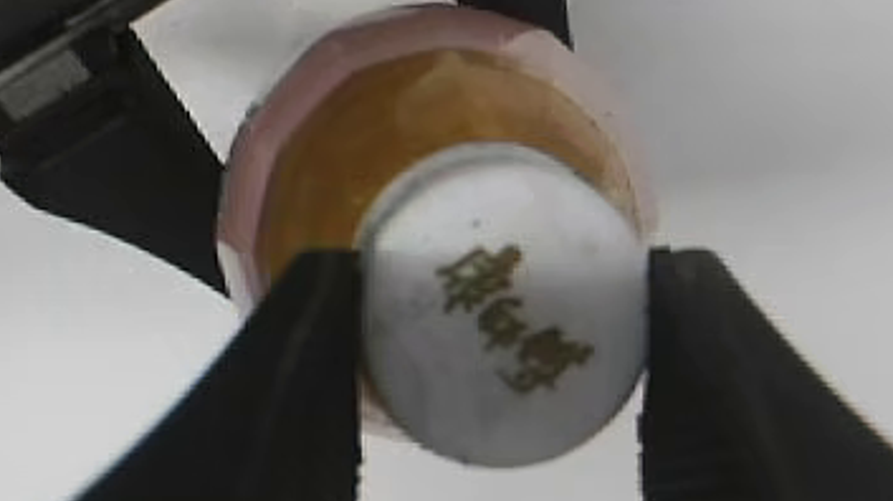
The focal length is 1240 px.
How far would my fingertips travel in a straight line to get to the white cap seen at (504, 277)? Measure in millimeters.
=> 7 millimeters.
